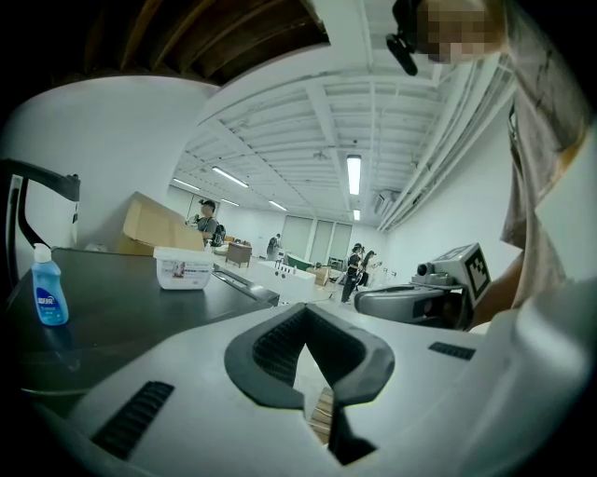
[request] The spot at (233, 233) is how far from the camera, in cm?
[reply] Somewhere near 510.6 cm.
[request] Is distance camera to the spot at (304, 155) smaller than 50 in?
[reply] No.
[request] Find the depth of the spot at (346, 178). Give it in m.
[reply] Around 2.647 m.
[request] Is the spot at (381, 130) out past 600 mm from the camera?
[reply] Yes.
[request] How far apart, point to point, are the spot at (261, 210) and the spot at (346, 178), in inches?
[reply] 129.7 in or so.
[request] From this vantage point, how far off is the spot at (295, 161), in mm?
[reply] Roughly 2683 mm from the viewpoint.
